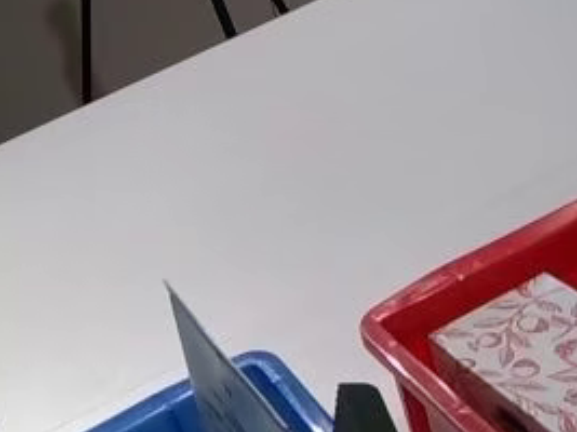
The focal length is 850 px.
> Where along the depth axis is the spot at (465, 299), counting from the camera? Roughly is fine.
Estimated at 16 in.
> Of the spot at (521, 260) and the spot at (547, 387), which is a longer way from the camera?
The spot at (521, 260) lies farther out.
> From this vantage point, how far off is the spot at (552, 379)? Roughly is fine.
14 in or so.
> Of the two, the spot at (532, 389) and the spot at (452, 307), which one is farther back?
The spot at (452, 307) is further.
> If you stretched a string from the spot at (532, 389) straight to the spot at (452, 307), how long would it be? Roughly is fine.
Estimated: 3 in.
